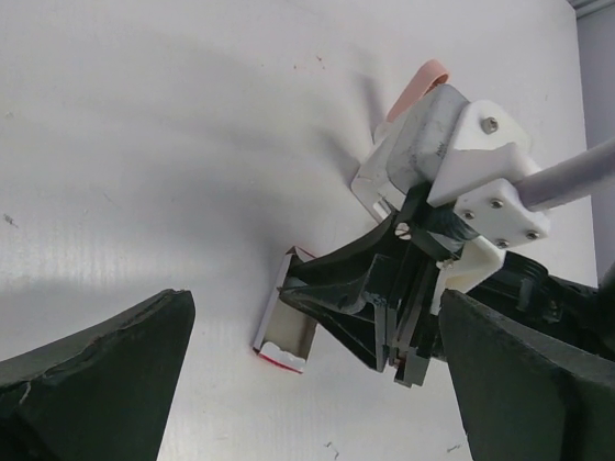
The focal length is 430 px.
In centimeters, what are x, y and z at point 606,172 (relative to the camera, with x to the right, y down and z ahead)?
(6.5, -1.2, 9.2)

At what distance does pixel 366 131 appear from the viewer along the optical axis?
0.36 metres

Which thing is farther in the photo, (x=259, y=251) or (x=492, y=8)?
(x=492, y=8)

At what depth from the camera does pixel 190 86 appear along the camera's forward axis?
26.2 cm

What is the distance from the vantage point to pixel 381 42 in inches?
15.19

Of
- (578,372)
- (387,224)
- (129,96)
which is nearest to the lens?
(578,372)

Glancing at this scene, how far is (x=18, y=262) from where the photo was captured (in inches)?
7.73

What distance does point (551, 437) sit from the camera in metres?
0.08

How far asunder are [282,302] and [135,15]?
19.0 centimetres

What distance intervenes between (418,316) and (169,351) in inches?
3.85

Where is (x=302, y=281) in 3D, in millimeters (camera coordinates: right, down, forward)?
(-3, 34, 283)

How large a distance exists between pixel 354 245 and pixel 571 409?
0.574 ft

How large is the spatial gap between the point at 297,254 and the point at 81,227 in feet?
0.44

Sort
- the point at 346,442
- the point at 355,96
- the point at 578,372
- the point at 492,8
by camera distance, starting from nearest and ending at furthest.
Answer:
the point at 578,372, the point at 346,442, the point at 355,96, the point at 492,8

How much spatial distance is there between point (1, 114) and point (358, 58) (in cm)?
26.2

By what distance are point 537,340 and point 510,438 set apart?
0.074ft

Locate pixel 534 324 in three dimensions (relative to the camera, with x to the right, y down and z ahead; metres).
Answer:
(0.096, 0.040, 0.178)

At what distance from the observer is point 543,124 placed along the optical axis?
60.8 cm

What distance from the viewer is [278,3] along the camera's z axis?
0.31 meters

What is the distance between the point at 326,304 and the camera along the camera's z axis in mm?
234

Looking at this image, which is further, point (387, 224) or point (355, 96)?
point (355, 96)

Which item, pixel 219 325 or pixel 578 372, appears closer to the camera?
pixel 578 372

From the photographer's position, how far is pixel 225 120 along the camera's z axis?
275 millimetres
